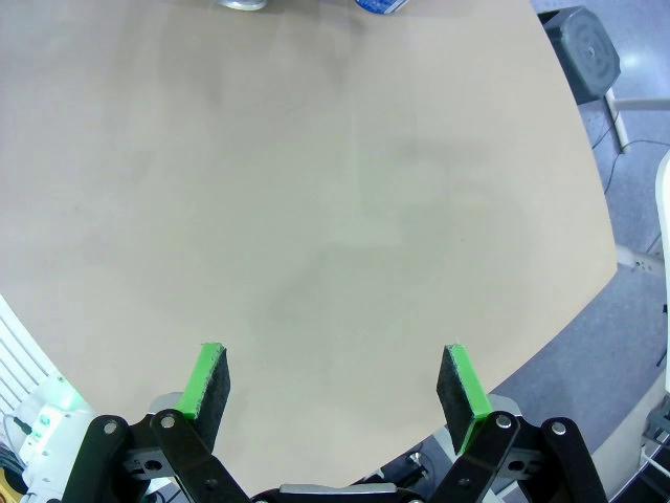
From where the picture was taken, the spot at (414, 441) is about 39.1 cm away.
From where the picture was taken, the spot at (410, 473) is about 153.8 cm away.
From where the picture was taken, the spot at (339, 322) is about 33.0 cm away.
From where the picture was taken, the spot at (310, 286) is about 31.6 cm away.
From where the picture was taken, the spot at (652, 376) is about 201.8 cm away.
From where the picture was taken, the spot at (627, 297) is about 167.9 cm away.
